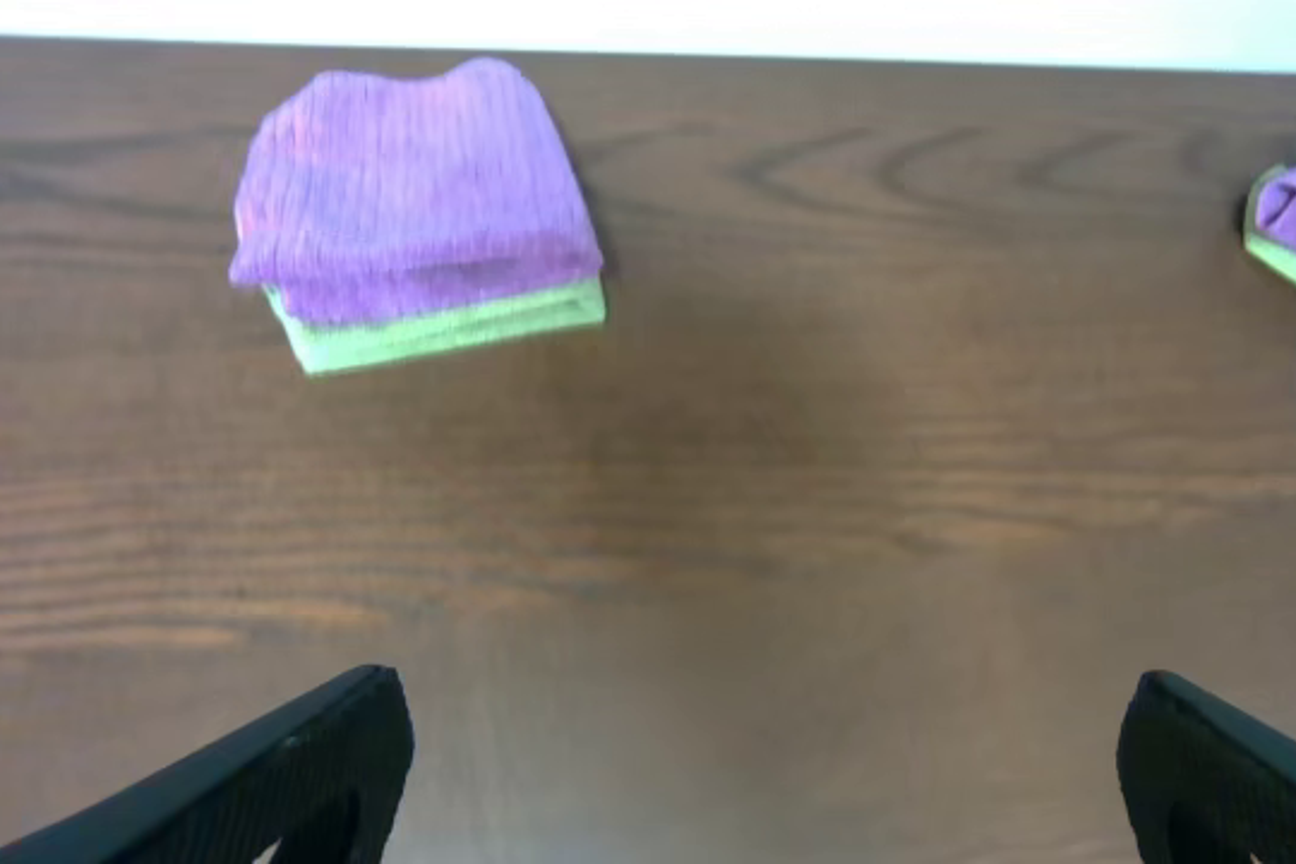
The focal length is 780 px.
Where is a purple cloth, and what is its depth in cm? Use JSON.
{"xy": [406, 202], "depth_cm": 36.9}
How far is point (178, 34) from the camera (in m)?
0.452
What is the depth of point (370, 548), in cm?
35.4
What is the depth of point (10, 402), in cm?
35.2
